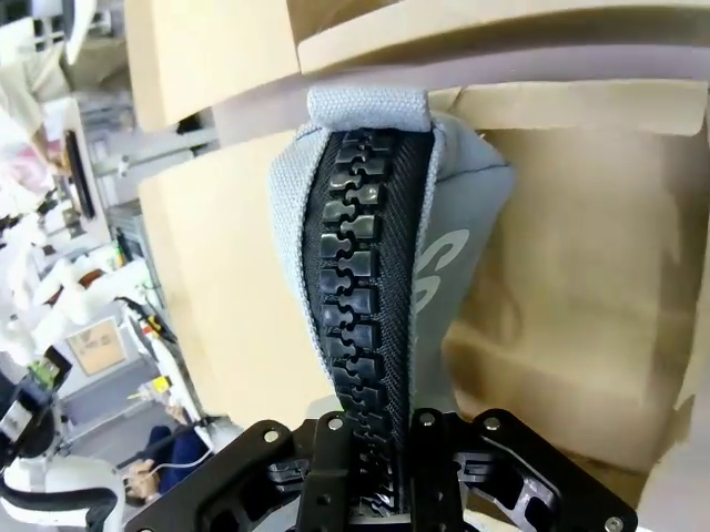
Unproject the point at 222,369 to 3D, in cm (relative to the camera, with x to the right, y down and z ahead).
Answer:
(-11.6, 8.3, 33.6)

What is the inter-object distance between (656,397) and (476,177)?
0.19 meters

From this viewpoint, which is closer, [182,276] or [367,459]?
[367,459]

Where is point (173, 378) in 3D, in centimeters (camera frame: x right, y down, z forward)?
(-88.9, 50.8, 181.0)

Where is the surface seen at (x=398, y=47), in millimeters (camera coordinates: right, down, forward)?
(17, -86, 136)

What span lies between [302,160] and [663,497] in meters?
0.31

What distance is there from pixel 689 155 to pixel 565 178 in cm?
6.9

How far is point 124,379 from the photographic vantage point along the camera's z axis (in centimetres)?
454.2

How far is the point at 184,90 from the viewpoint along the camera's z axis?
251mm

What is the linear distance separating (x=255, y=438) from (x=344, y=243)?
6.5cm

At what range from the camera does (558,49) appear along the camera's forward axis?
161mm

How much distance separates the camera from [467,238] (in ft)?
0.41

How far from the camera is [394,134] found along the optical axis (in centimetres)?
9.0

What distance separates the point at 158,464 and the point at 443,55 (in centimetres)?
245.5

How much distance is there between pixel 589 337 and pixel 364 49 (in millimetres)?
195

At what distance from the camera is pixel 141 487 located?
6.319ft

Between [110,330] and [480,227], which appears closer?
[480,227]

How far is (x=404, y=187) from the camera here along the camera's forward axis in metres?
0.09

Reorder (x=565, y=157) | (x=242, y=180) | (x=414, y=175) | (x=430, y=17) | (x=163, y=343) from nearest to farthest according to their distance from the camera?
(x=414, y=175) → (x=430, y=17) → (x=565, y=157) → (x=242, y=180) → (x=163, y=343)

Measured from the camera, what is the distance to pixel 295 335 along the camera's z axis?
26.1 centimetres

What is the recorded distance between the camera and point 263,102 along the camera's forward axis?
13.63 inches

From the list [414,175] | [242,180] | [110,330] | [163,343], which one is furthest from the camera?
[110,330]

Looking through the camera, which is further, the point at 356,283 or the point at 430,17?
the point at 430,17
